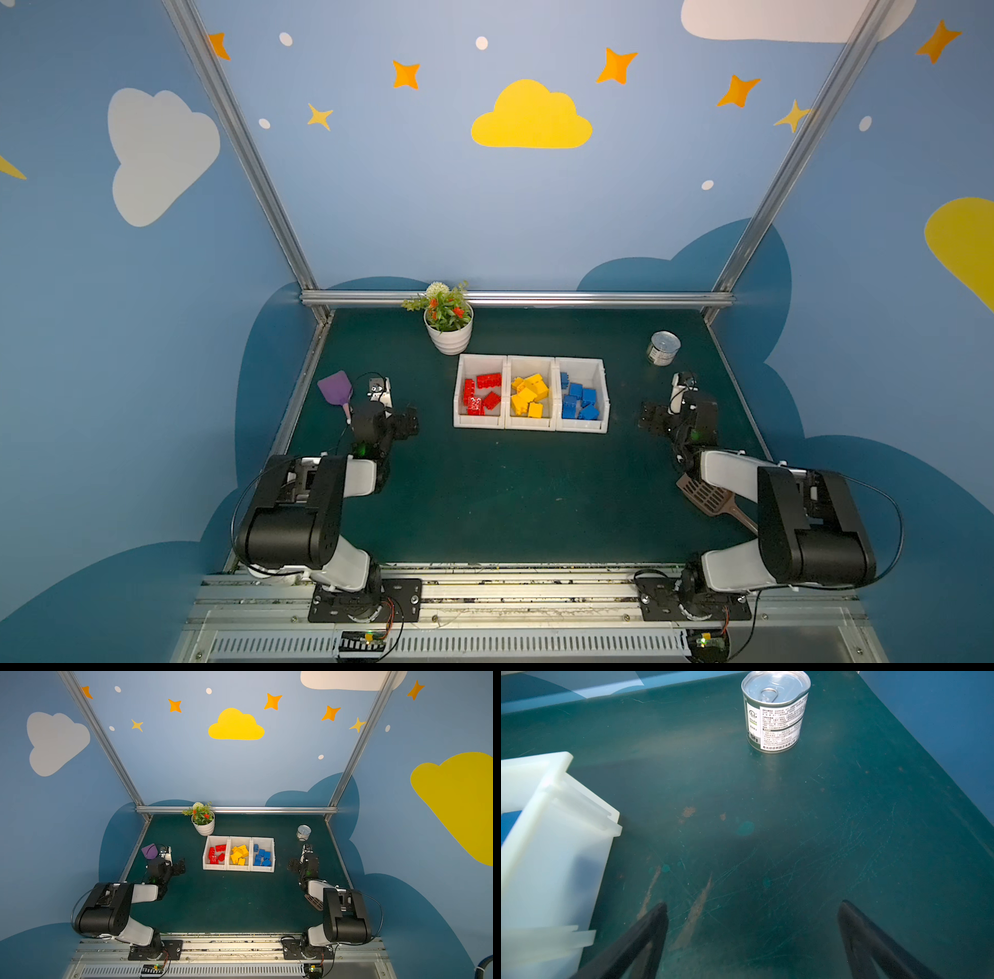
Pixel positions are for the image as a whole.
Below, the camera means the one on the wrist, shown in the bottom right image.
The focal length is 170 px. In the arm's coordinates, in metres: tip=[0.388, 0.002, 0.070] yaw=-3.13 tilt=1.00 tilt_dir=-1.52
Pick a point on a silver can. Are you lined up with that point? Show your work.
Silver can: pixel (776, 710)
Where the gripper would land if lowered vertically: (750, 916)
Gap right in the picture: about 0.033 m
Gap up in the picture: about 0.179 m
Picture right, in the arm's axes = (cos(yaw), sin(yaw)) = (cos(-3.13), sin(-3.13)) = (-1.000, -0.012)
Picture up, in the arm's axes = (-sin(yaw), cos(yaw)) = (0.012, -1.000)
Move = gap right * picture right + gap up * picture up = 0.033 * (-1.000, -0.012) + 0.179 * (0.012, -1.000) = (-0.031, -0.179) m
New position = tip + move = (0.388, 0.002) + (-0.031, -0.179) = (0.357, -0.177) m
Distance to move = sqrt((-0.031)^2 + (-0.179)^2) = 0.182 m
Lined up (within 0.02 m)? 0.182 >= 0.02, so no
